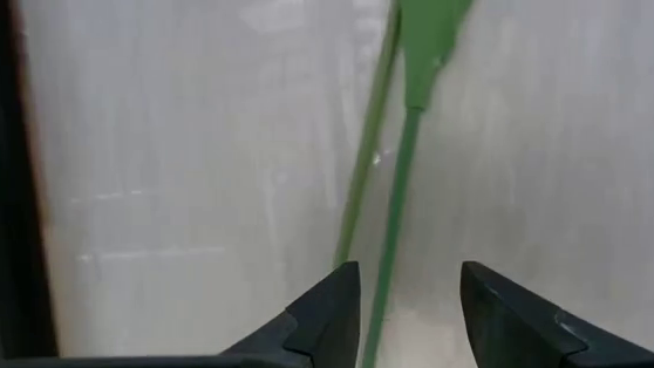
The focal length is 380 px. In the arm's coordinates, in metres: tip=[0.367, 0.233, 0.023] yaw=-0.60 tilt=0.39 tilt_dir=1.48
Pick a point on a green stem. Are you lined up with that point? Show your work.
Green stem: at (395, 200)
Where the gripper would land: (414, 273)
Error right in the picture ≈ -0.006 m
Error up in the picture ≈ 0.023 m
Picture right, in the arm's axes = (cos(yaw), sin(yaw)) = (cos(-0.60), sin(-0.60)) = (0.825, -0.565)
Picture up, in the arm's axes = (-sin(yaw), cos(yaw)) = (0.565, 0.825)
Move = error right × picture right + error up × picture up = -0.006 × (0.825, -0.565) + 0.023 × (0.565, 0.825) = (0.008, 0.022) m
Target = tip + move = (0.367, 0.233) + (0.008, 0.022) = (0.375, 0.255) m
Length of the move = √(0.008² + 0.022²) = 0.023 m
Lined up (within 0.02 m)? 0.023 ≥ 0.02, so no
